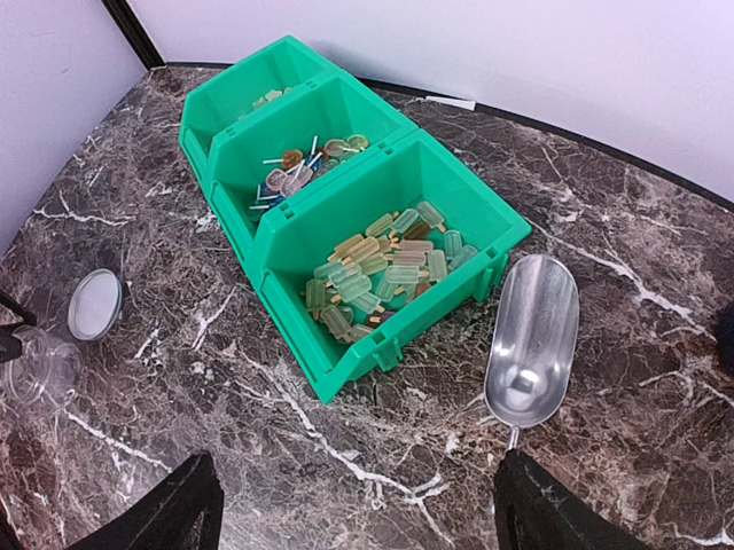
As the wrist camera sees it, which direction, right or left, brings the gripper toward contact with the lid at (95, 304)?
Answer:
Left.
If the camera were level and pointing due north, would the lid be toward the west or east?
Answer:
West.
